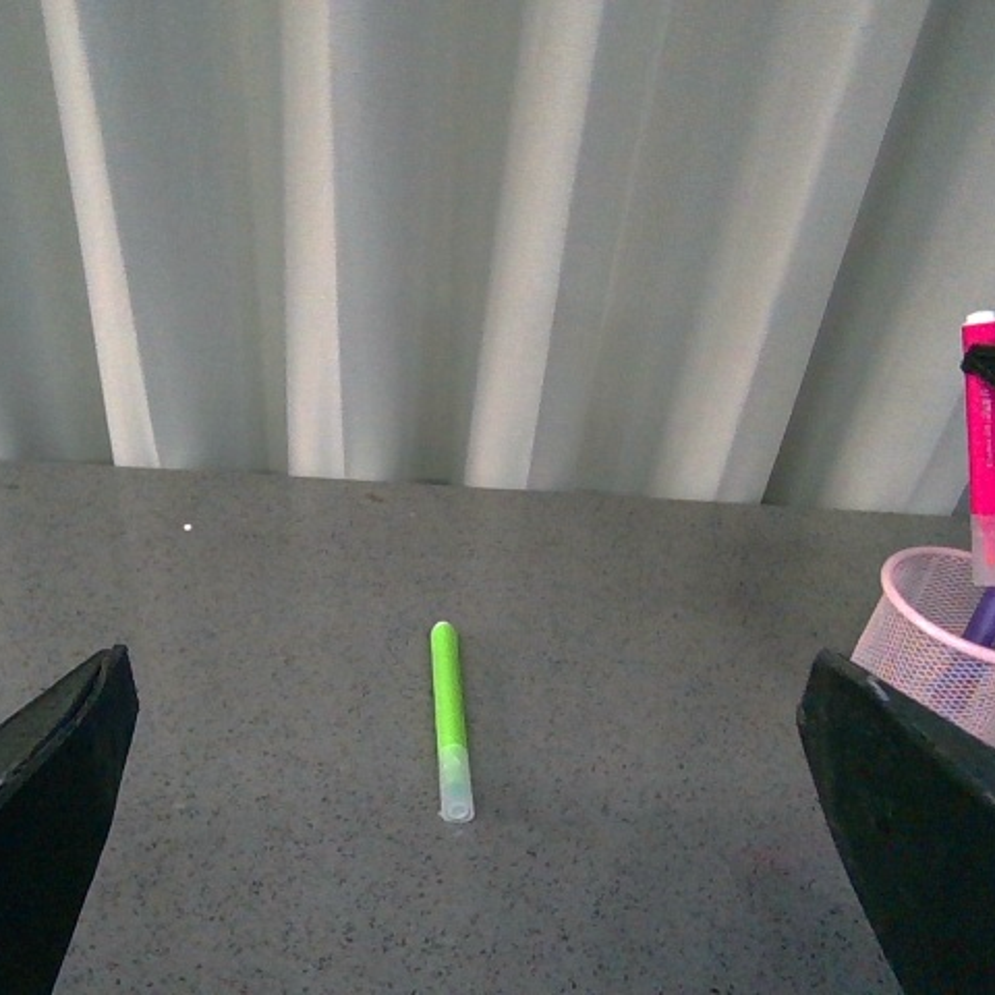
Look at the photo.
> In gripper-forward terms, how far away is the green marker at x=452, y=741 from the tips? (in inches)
9.2
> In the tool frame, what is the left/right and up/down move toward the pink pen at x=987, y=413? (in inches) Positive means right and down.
9.5, 2.6
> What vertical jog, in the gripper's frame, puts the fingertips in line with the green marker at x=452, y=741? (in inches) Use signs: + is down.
9.8
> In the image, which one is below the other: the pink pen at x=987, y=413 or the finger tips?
the finger tips
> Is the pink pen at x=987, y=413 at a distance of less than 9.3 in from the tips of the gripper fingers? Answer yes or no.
no
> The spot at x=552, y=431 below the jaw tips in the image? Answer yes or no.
no
